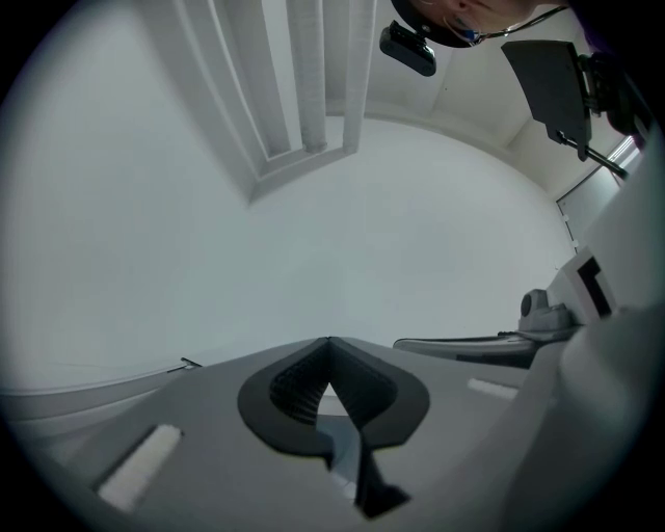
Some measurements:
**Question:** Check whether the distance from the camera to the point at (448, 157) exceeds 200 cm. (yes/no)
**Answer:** No.

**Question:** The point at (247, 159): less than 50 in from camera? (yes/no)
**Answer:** Yes.

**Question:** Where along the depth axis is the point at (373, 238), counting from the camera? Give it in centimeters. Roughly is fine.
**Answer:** About 62 cm.

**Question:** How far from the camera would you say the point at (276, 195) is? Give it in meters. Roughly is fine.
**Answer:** About 0.69 m.

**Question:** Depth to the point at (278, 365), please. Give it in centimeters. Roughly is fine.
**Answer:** About 7 cm.

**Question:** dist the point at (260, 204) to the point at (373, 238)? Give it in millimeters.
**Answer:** About 541 mm.

